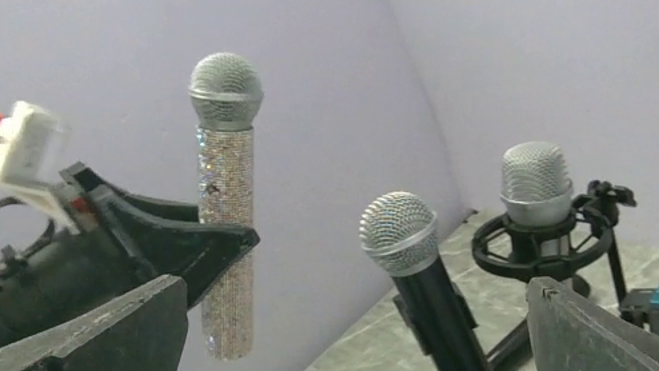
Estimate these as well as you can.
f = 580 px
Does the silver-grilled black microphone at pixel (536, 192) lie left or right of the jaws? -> right
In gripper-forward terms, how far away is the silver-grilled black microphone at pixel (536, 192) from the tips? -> 17.9 cm
